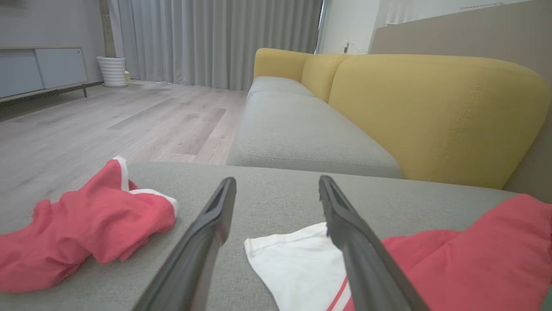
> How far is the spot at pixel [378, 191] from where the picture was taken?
416 millimeters
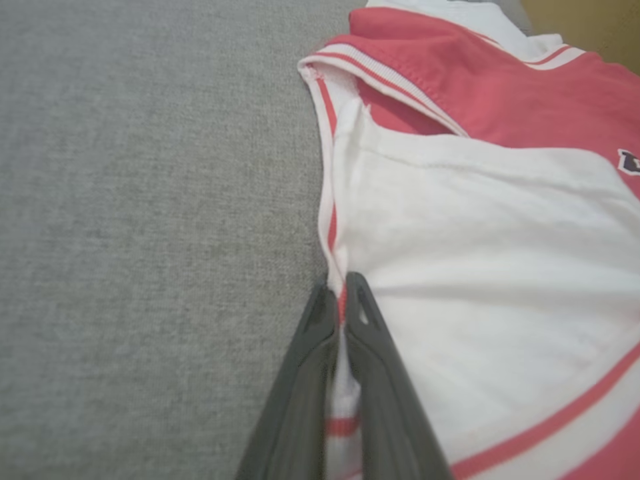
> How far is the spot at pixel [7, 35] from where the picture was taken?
126 millimeters
